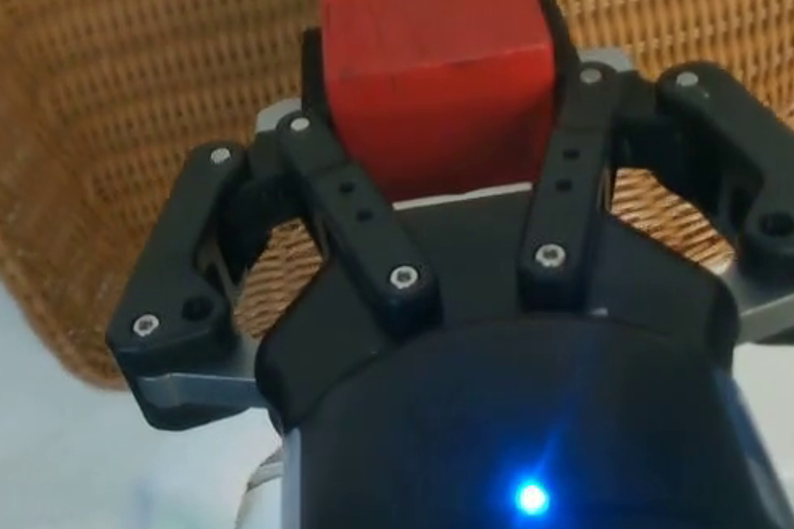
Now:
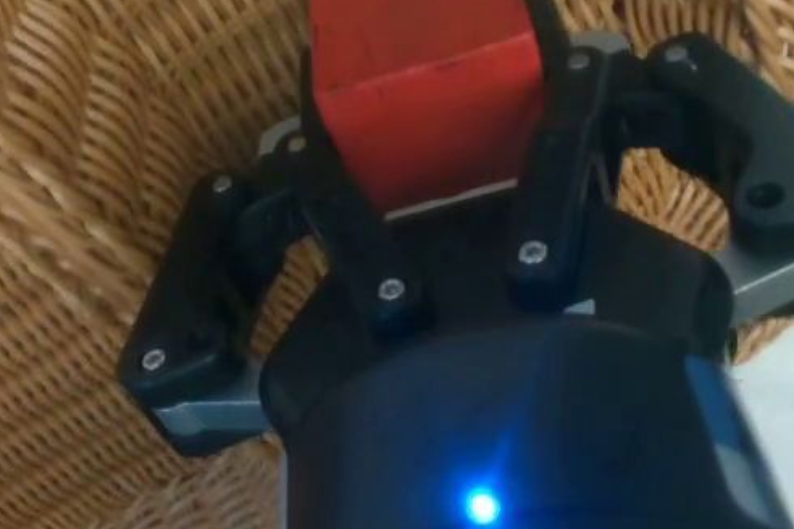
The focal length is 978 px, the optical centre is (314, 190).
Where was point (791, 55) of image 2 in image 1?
out of view
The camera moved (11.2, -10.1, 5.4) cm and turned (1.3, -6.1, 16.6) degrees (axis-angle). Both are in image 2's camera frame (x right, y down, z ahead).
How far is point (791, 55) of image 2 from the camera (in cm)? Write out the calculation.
In image 1: out of view, so can't triangulate
Depth by eye: about 27.6 cm
